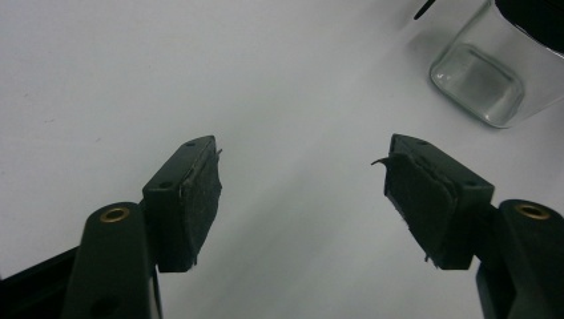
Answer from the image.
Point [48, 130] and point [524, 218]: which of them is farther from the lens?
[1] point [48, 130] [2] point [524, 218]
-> 1
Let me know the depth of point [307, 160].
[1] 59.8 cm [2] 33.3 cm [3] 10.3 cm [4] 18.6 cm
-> 4
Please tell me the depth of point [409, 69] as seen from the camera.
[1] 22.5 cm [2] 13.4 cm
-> 1
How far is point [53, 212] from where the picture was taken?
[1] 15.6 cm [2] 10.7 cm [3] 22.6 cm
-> 1
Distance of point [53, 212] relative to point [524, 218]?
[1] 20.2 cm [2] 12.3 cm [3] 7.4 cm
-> 1
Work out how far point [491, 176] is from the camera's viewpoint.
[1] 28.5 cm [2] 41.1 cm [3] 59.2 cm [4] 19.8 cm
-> 4
